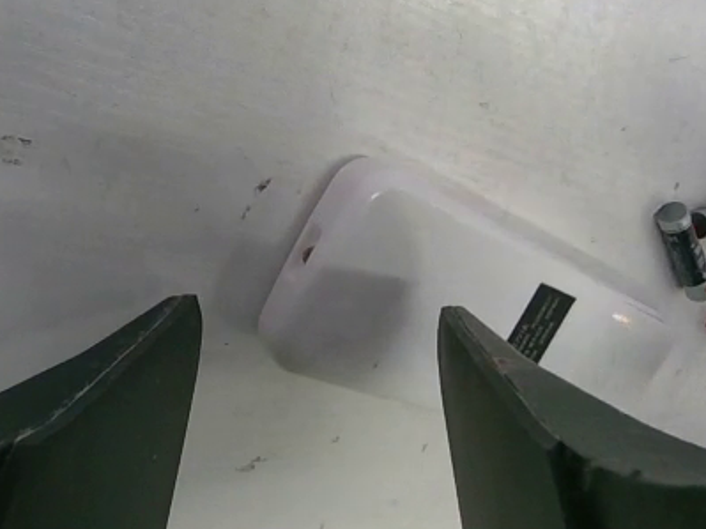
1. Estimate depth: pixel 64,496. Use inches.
3.2
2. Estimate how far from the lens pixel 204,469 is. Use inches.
7.2
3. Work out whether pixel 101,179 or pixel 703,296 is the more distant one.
pixel 703,296
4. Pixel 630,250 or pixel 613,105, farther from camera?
pixel 630,250
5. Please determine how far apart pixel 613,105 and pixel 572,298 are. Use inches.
2.2
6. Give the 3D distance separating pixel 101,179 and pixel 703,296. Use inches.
8.0
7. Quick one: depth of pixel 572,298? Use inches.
7.7
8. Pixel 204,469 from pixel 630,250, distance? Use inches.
5.9
